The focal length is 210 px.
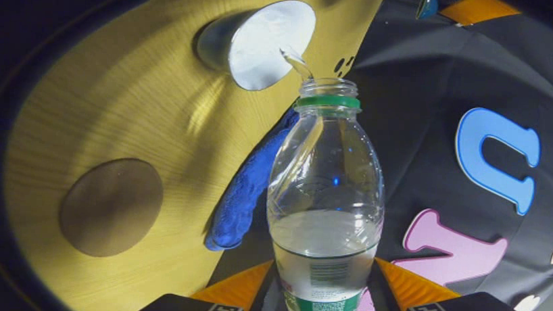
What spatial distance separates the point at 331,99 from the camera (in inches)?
4.02

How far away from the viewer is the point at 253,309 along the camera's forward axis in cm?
6.9

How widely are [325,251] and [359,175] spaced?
0.047m

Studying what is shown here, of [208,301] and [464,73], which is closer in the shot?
[208,301]

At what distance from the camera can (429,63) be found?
39.6cm

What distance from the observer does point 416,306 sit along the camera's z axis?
0.157ft

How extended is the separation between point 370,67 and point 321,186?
1.904 ft

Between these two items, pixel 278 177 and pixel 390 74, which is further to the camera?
pixel 390 74

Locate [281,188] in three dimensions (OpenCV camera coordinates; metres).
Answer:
(0.002, 0.019, 0.103)

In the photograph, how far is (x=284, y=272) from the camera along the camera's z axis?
106mm

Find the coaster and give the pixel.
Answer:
[111, 207]

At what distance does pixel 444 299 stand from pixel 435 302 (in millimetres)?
10

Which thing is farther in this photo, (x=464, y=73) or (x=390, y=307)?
(x=464, y=73)

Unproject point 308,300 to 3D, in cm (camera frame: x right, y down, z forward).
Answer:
(1.5, 10.1, 9.6)

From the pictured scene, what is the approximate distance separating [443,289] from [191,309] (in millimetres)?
130

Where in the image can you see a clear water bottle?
(325,205)

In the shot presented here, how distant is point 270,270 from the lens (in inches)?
4.58

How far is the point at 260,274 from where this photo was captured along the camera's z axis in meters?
0.111

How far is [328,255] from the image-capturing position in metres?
0.088
